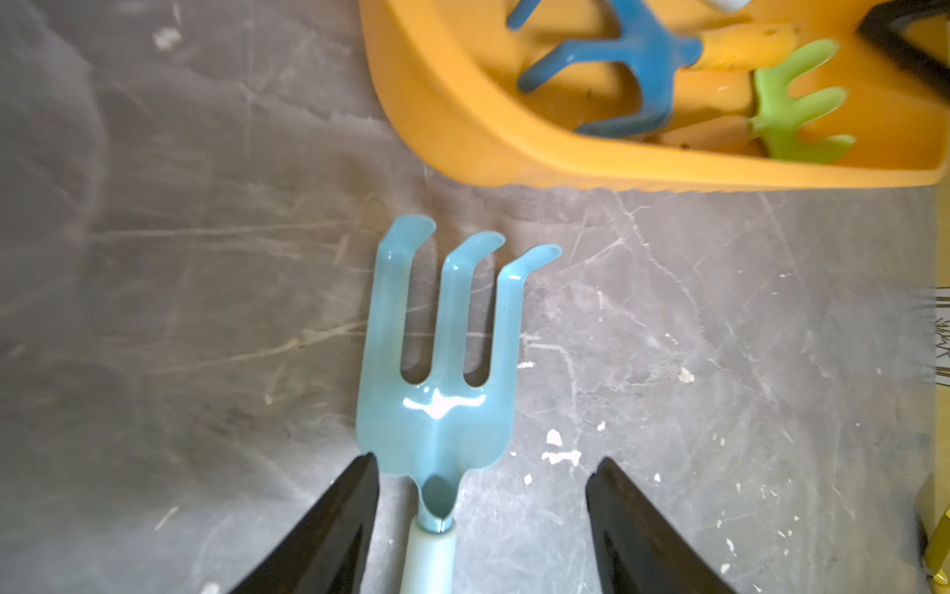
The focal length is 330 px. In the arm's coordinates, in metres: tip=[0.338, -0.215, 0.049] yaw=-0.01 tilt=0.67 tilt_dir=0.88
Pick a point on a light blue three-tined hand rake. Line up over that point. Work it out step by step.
Light blue three-tined hand rake: at (433, 427)
Going straight down, the gripper lands at: (432, 426)
Gap right in the picture ≈ 0.001 m
Gap up in the picture ≈ -0.001 m
Picture right, in the arm's axes = (cos(yaw), sin(yaw)) = (cos(-0.01), sin(-0.01)) = (1.000, -0.010)
Picture up, in the arm's axes = (-sin(yaw), cos(yaw)) = (0.010, 1.000)
Move = gap right × picture right + gap up × picture up = 0.001 × (1.000, -0.010) + (-0.001) × (0.010, 1.000) = (0.001, -0.001) m
Goal = tip + move = (0.338, -0.215) + (0.001, -0.001) = (0.339, -0.216) m
Length of the move = √(0.001² + (-0.001)²) = 0.001 m
Lined up before the move (within 0.02 m)? 0.001 < 0.02, so yes
